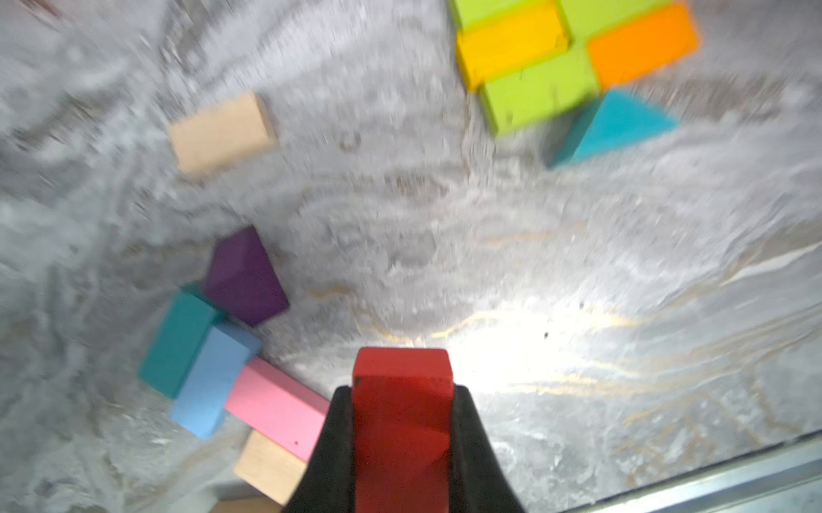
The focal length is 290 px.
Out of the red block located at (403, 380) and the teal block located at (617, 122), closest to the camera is the red block.
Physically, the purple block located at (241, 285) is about 0.06 m in length.
